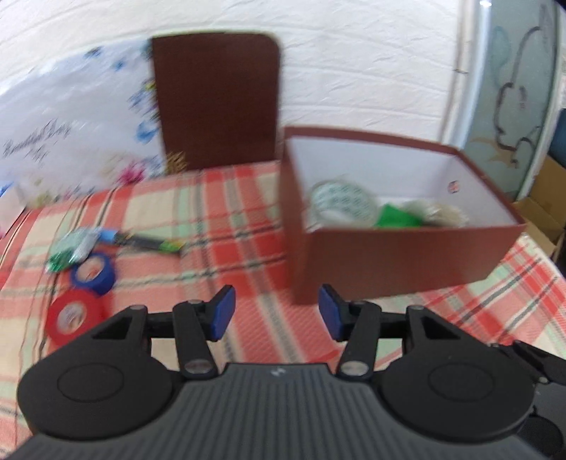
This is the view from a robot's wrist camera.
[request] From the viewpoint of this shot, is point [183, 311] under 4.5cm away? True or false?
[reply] False
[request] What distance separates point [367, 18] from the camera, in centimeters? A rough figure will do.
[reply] Along the camera's viewing axis, point [367, 18] is 38cm out.
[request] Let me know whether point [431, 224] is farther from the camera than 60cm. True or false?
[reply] False
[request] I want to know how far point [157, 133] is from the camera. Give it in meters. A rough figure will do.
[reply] From the lens, point [157, 133] is about 0.39m away.
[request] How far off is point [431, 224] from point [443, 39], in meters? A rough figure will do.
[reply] Straight-line distance, point [443, 39] to point [431, 224]: 0.53m.
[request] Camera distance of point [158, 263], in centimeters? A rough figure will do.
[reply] Point [158, 263] sits 29cm from the camera.
